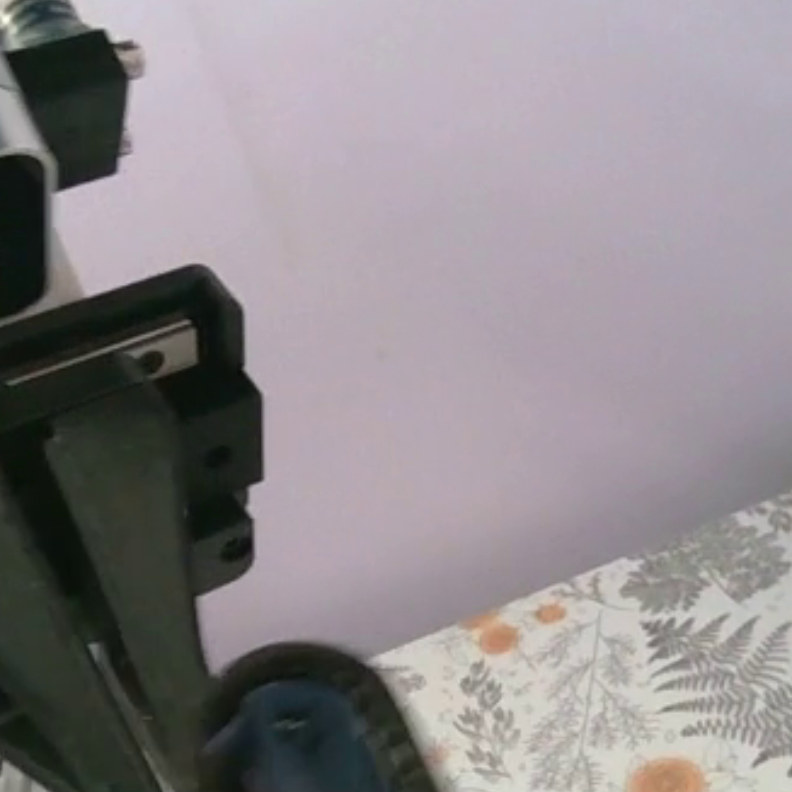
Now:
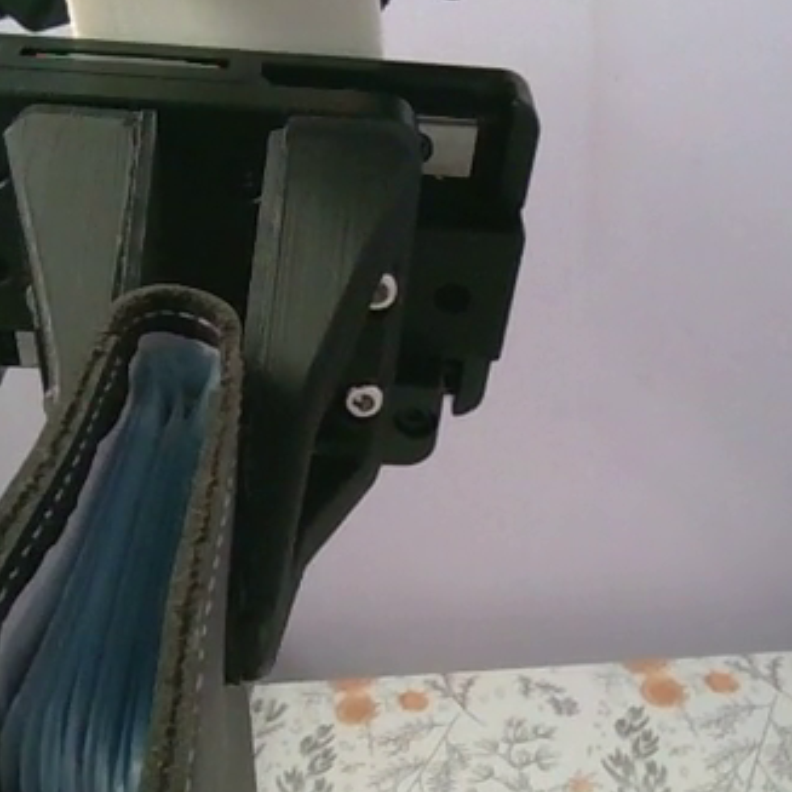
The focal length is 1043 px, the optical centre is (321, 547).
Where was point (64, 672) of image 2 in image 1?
moved
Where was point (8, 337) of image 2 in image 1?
moved
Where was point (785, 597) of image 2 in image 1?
[591, 514]
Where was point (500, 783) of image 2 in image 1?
hidden
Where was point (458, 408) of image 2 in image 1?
moved
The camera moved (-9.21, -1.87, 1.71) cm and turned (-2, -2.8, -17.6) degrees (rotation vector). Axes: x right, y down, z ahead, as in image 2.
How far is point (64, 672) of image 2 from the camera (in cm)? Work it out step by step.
In image 1: it moved, so can't triangulate
Depth ≈ 8.3 cm
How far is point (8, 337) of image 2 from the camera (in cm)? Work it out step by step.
In image 1: it moved, so can't triangulate
Depth ≈ 19.0 cm
